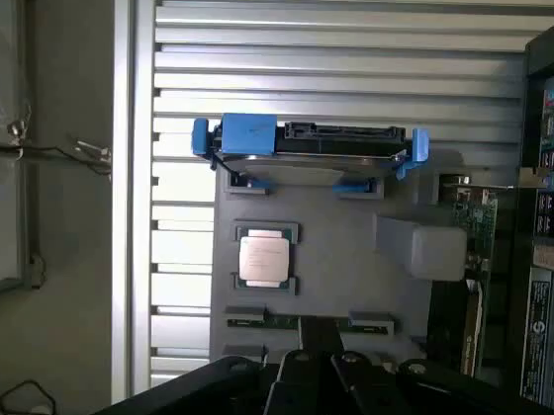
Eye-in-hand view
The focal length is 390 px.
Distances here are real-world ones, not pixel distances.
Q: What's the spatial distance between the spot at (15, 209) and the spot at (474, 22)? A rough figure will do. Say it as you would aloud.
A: One hundred twenty centimetres
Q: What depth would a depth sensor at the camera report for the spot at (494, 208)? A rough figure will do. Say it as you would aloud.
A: Twenty-six centimetres
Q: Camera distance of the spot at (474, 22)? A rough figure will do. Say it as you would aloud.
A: Thirty-four centimetres
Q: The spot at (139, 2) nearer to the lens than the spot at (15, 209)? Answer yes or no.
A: Yes
